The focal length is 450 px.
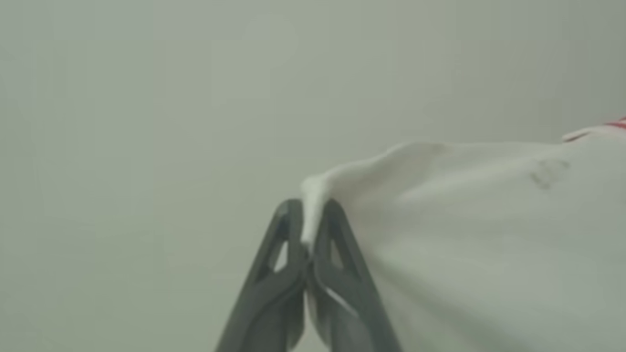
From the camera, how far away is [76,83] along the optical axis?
484mm

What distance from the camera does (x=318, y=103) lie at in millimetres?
506

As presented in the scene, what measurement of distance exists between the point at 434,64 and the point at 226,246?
1.042ft

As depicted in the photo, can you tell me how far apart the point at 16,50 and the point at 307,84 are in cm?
31.8

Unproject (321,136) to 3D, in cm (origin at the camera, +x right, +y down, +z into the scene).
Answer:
(1.0, -4.6, 50.7)

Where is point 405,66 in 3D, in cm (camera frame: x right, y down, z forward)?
(10.8, -12.8, 51.4)

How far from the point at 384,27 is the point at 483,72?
129mm

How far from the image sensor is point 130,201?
0.482m

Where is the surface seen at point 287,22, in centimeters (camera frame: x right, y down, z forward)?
(-2.8, -17.4, 50.4)

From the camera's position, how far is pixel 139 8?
19.35 inches

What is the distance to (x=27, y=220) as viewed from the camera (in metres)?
0.472

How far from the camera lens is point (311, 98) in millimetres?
506

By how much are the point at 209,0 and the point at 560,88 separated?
0.422 meters

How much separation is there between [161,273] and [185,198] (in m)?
0.084

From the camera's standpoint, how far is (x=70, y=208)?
0.477 metres

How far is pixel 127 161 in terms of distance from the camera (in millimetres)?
484

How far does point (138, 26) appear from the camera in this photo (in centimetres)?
49.1

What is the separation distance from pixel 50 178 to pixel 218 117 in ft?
0.621
